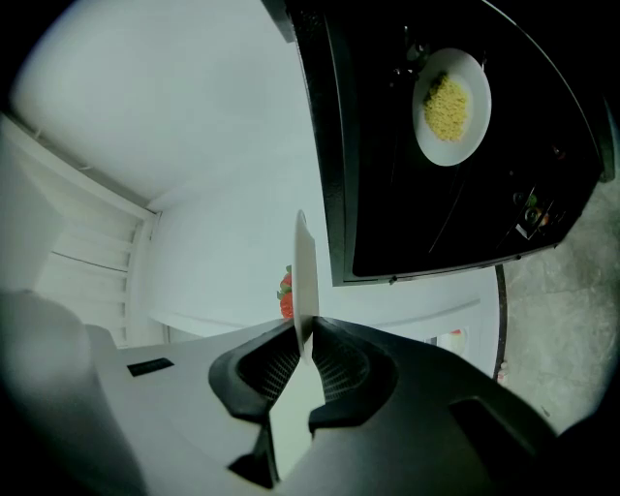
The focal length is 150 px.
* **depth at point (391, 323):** 547 mm
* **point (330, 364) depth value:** 78 mm
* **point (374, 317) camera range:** 568 mm
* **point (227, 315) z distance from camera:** 695 mm
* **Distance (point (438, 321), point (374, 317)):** 321 mm
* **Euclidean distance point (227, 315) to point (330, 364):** 828 mm
